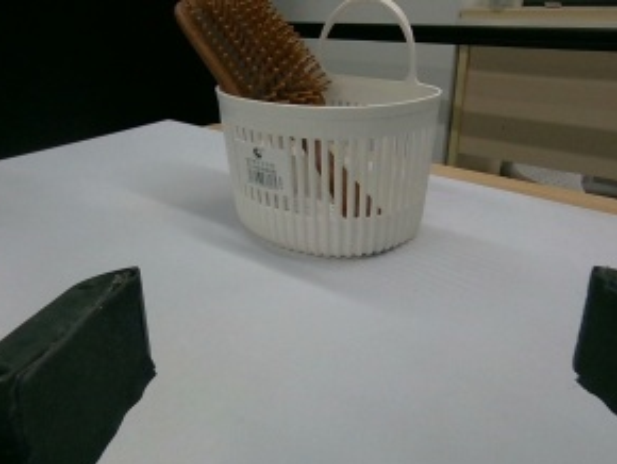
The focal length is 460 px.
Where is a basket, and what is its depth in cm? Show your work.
Position in the image: (328, 162)
Edge pixels: (226, 150), (437, 113)
Size in the image = sqrt((437 - 226)**2 + (150 - 113)**2) = 214 px
True size ~ 14.2 cm
Distance from the camera = focal length * true size / size in the image = 460 * 14.2 / 214 = 30.5 cm
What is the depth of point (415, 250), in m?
0.324
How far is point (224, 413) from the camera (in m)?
0.197
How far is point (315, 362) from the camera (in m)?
0.224
